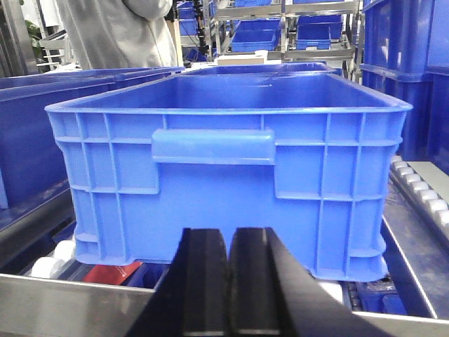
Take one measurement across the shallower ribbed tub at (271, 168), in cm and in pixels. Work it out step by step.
True size ≈ 29.0 cm
Edges: (63, 154), (387, 176)
Apparent size = √((387 − 63)² + (176 − 154)²) = 325 px
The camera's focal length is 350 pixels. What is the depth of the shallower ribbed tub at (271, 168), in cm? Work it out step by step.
Depth = focal length × true size / apparent size = 350 × 29.0 / 325 = 31.2 cm
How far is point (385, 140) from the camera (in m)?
0.282
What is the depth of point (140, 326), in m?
0.069
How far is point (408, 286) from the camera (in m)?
0.303
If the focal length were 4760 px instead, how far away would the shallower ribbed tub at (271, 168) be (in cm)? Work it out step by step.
Depth = focal length × true size / apparent size = 4760 × 29.0 / 325 = 424.7 cm
